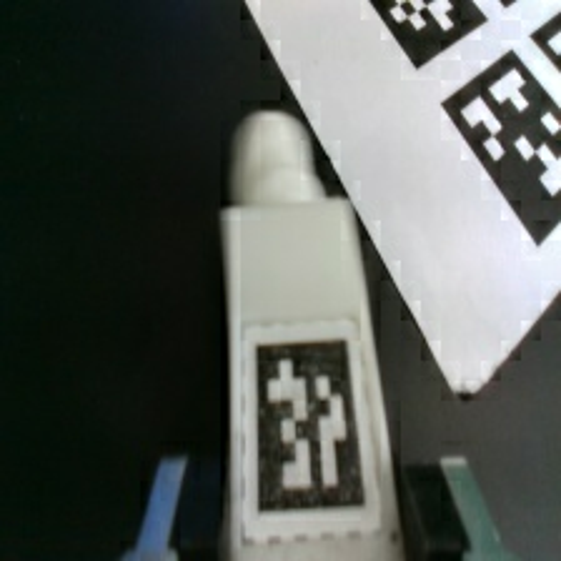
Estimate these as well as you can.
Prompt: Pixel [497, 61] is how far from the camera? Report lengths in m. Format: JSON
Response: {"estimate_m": 0.176}

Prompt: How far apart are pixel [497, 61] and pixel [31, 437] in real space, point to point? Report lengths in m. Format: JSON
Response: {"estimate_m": 0.192}

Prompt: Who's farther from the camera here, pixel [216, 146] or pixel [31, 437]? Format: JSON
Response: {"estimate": "pixel [216, 146]"}

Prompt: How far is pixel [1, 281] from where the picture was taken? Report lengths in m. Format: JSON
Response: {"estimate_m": 0.118}

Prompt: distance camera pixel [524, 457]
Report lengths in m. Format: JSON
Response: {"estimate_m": 0.111}

